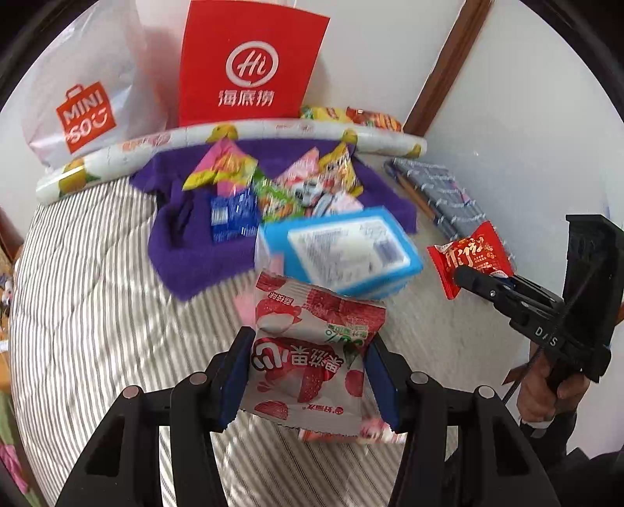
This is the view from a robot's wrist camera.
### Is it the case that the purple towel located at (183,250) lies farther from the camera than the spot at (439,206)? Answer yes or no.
No

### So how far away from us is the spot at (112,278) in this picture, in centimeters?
19.2 centimeters

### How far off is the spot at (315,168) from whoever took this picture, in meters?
0.285 meters

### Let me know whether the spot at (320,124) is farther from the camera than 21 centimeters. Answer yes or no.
Yes

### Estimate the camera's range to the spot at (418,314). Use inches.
10.6 inches

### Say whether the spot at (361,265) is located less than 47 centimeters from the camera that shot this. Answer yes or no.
Yes

